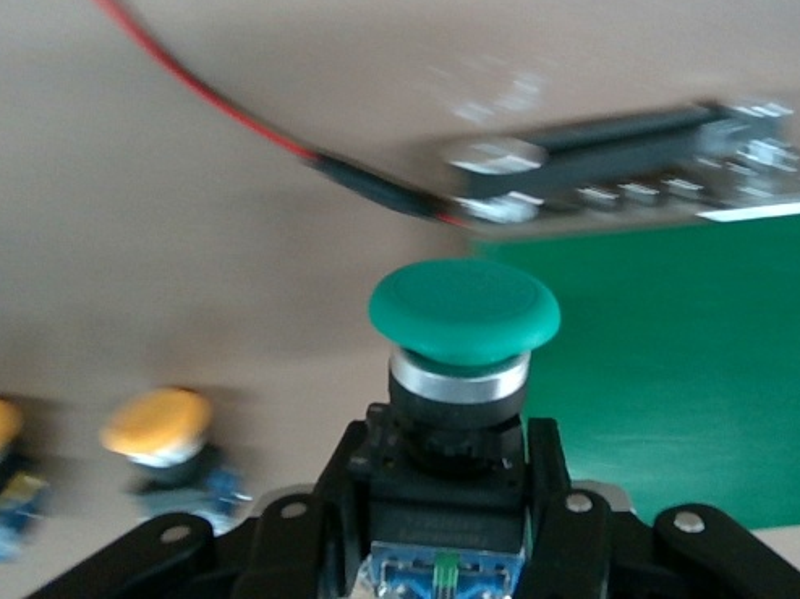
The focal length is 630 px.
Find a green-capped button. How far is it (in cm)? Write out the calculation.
Position in the image: (457, 311)
Opposite edges: (370, 312), (557, 312)
Size in the image = 557 - 370 = 187 px
Real size ≈ 3.9 cm
Distance from the camera = focal length · real size / size in the image = 630 · 3.9 / 187 = 13.1 cm
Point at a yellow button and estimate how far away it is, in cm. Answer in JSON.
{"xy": [161, 420], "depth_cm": 28.8}
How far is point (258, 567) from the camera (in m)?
0.093
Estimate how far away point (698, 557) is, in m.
0.098
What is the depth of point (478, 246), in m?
0.212
